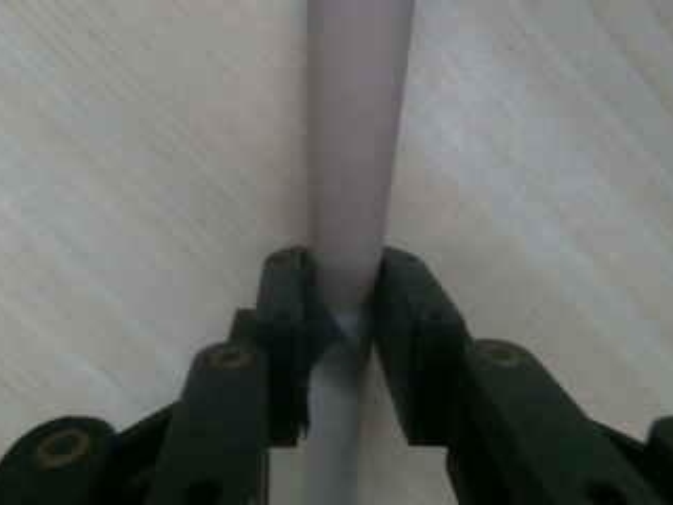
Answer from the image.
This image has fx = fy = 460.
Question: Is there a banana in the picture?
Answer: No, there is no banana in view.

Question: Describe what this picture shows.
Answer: A black two-fingered gripper is closed around a smooth, pale, rod-like object, with a light wood-grain surface behind it.

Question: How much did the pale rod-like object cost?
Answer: I can't tell its price from the photo.

Question: Which has the larger depth value, the point located at (356, 135) or the point at (171, 264)?
Answer: The point at (171, 264) sits farther back.

